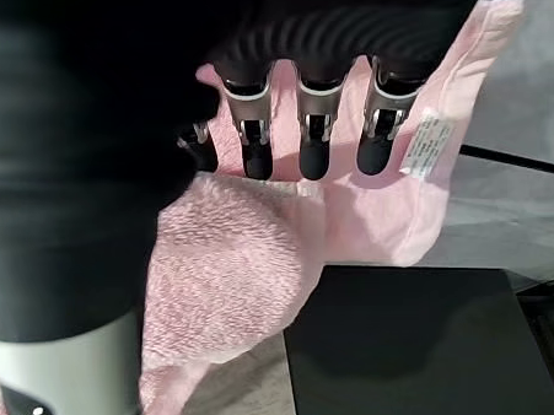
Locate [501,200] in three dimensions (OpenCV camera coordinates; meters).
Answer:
(0.204, -0.006, 0.354)

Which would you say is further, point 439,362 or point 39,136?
point 439,362

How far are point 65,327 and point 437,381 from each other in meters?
0.430

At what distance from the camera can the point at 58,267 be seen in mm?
53

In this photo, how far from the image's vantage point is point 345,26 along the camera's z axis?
0.077 m

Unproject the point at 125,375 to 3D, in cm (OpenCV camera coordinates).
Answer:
(-2.8, 3.1, 6.9)

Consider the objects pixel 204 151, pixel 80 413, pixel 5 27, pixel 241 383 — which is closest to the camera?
pixel 5 27

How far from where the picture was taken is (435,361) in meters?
0.409

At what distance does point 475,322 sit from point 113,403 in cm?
49.5

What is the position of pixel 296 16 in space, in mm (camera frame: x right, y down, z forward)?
(3, -33, 72)

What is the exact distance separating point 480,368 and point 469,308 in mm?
74

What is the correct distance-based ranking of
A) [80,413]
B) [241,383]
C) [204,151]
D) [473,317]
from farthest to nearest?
[473,317] > [241,383] > [204,151] > [80,413]

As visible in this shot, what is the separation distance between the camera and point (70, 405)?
0.205ft

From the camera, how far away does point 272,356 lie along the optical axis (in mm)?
339

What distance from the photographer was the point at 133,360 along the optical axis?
7.1 centimetres

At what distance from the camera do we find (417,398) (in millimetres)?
375

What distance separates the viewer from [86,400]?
0.209 ft

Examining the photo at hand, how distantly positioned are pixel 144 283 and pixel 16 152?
0.029 meters

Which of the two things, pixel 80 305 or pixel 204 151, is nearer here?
pixel 80 305

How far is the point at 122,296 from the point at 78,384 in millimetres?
17

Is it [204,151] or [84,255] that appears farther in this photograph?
[204,151]

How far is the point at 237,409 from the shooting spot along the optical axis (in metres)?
0.305

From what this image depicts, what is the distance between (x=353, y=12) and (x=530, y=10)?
0.172 meters
